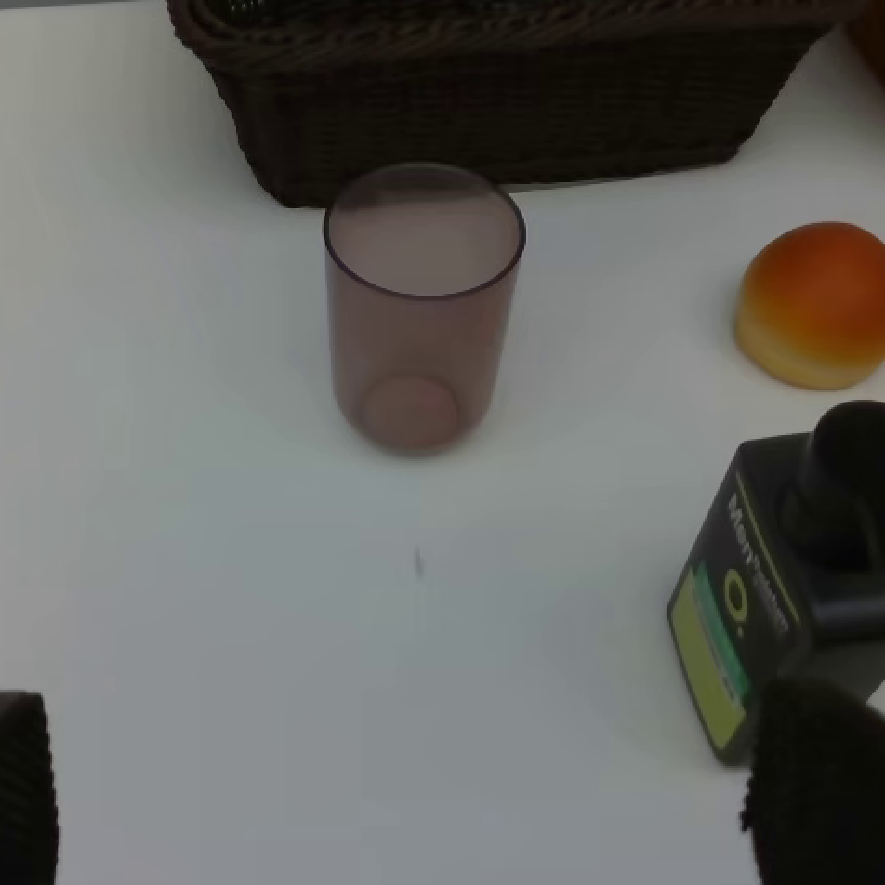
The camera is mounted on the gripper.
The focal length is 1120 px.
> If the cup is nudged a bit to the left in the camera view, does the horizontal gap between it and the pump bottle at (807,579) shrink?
no
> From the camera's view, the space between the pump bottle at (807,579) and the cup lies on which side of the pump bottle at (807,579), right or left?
left
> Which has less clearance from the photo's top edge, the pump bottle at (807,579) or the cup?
the cup
